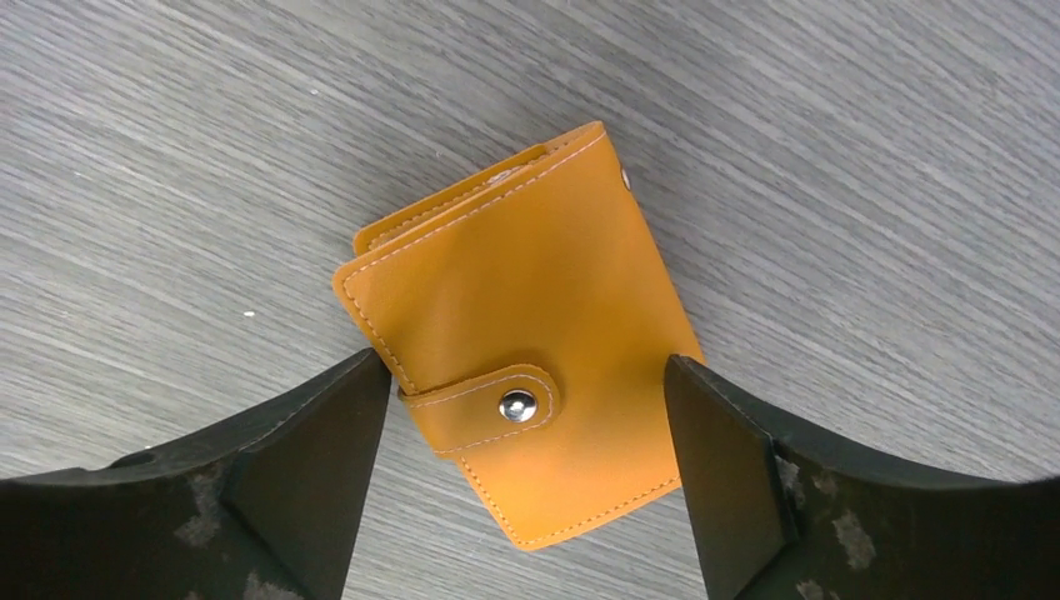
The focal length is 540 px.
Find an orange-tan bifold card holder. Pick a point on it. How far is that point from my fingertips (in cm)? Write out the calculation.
Where the fingertips would meet: pixel (521, 363), depth ≈ 14.9 cm
Orange-tan bifold card holder: pixel (505, 293), depth ≈ 12.9 cm
Forward = object depth − fingertip depth = 12.9 − 14.9 = -2.0 cm
Right of the fingertips ≈ -0.3 cm
Down from the fingertips ≈ -1.9 cm
Total distance = √(forward² + right² + down²) = √((-2.0)² + (-0.3)² + (-1.9)²) = 2.8 cm
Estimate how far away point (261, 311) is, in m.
0.154
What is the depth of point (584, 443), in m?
0.148
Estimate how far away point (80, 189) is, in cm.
14.0
